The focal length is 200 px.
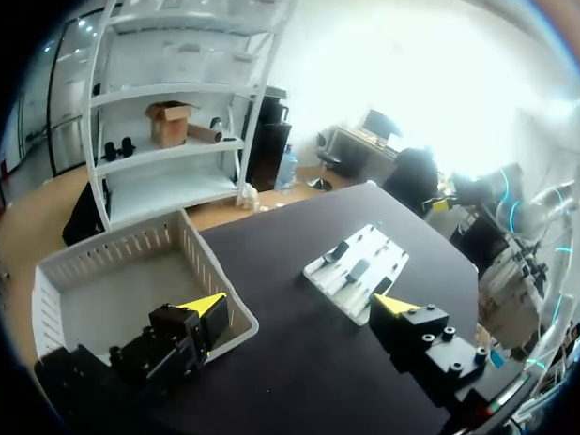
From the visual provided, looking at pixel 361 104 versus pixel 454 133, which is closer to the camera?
pixel 454 133

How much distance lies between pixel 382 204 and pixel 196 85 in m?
1.17

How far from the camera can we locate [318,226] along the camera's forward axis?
49.5cm

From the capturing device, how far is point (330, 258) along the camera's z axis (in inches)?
14.96

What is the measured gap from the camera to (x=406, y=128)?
2272 millimetres

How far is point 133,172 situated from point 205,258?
1687 millimetres

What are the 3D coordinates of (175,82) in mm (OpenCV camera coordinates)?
(-658, -774, 792)

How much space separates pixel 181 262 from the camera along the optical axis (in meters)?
0.31

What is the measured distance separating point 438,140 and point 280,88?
6.997 feet

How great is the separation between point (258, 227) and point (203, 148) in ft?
3.31

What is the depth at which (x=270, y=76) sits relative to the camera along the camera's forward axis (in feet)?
4.91

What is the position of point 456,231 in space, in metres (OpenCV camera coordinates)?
(1.560, 0.111, 1.364)

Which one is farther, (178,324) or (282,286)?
(282,286)

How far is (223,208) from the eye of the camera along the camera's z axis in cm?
162.4

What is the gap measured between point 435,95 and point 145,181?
3536 millimetres

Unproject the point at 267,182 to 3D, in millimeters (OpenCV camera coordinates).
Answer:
(-222, -354, 1957)

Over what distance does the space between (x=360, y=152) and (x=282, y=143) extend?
1443mm

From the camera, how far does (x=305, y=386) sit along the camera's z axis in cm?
19.3

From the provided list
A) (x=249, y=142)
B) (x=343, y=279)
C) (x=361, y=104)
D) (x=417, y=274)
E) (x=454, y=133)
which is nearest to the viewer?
(x=343, y=279)

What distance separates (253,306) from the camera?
284mm

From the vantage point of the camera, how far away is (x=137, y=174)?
1.33 m

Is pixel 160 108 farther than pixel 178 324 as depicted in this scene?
Yes

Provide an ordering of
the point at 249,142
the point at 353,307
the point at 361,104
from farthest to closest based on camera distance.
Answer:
the point at 361,104, the point at 249,142, the point at 353,307
